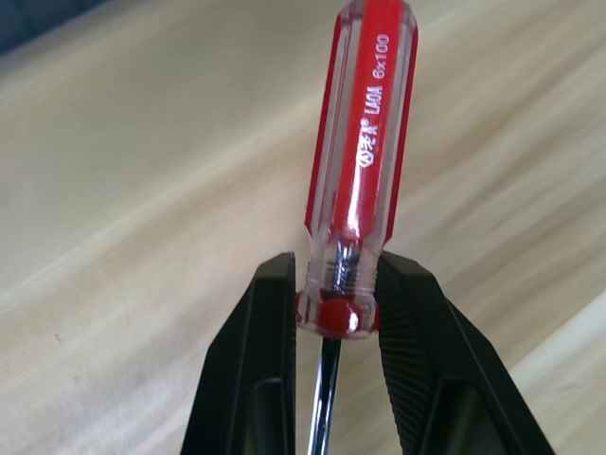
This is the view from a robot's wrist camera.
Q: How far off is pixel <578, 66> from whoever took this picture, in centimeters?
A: 18.4 centimeters.
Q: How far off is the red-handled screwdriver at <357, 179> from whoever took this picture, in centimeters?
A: 8.9 centimeters.
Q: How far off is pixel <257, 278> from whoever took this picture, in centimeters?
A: 8.2 centimeters.
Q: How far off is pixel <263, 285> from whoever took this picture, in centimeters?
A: 7.9 centimeters.
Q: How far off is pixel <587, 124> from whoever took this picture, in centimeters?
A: 17.7 centimeters.
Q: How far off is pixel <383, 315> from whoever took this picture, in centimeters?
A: 8.8 centimeters.
